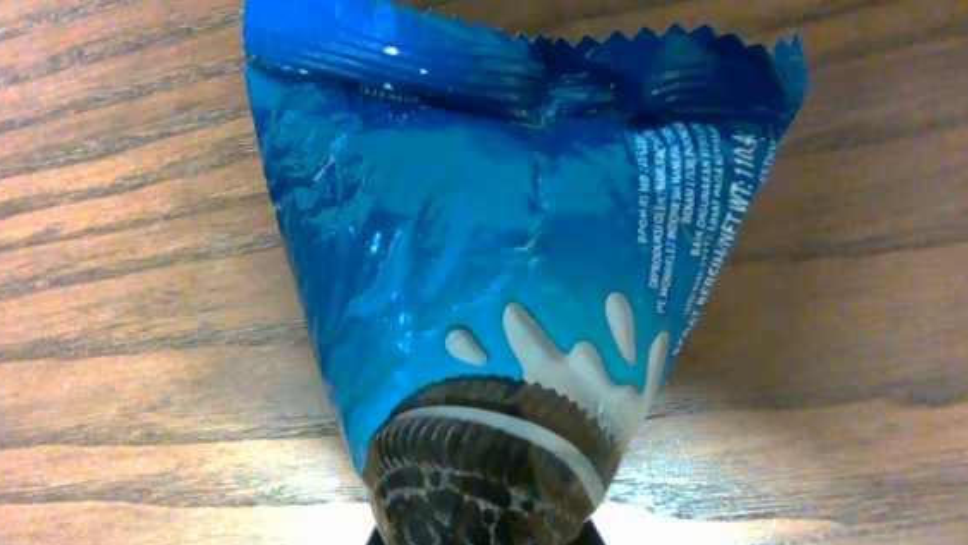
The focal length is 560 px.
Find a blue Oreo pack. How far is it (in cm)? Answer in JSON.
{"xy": [525, 172], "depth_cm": 6.7}
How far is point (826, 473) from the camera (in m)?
0.092
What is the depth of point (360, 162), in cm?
7.1
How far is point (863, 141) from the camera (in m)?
0.081
